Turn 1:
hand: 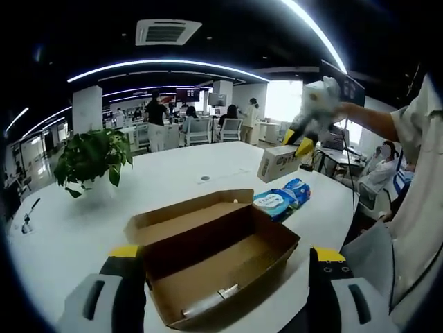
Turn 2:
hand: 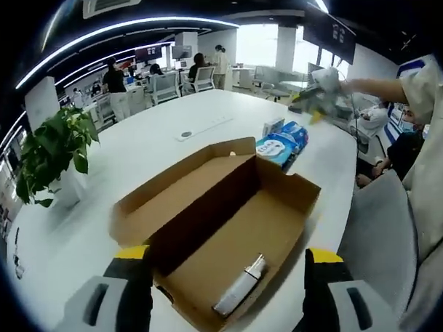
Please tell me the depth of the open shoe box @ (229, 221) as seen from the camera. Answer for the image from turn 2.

Roughly 292 mm.

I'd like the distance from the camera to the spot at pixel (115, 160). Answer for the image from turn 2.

Roughly 482 mm.

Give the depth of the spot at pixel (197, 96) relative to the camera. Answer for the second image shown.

Roughly 1059 mm.

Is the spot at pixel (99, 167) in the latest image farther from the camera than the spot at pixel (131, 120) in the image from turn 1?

No.

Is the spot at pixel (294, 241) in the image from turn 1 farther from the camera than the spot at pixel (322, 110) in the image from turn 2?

No.

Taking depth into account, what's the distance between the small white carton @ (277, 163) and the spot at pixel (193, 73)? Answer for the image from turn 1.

Roughly 5604 mm.

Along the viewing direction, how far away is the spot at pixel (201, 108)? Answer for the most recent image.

Roughly 819 mm.

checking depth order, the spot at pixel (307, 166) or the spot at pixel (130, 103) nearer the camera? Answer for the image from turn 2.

The spot at pixel (307, 166).

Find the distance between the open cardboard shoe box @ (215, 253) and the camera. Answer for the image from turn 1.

Roughly 319 mm.

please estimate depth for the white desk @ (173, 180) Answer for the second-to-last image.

Roughly 629 mm.

